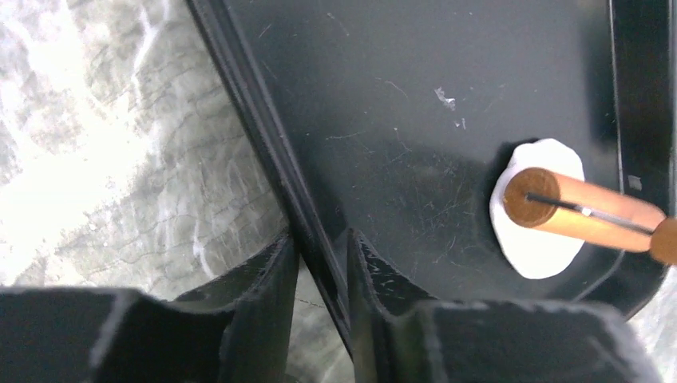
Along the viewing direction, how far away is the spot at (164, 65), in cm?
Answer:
Approximately 12.1 cm.
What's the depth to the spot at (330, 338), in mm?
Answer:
Maybe 173 mm.
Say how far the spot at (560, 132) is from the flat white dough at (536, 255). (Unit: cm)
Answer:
It's about 7.5 cm.
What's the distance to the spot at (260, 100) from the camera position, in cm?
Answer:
12.8 cm, roughly.
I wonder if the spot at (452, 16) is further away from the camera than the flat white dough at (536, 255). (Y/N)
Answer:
N
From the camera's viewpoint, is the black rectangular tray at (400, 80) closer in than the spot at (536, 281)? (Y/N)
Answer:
Y
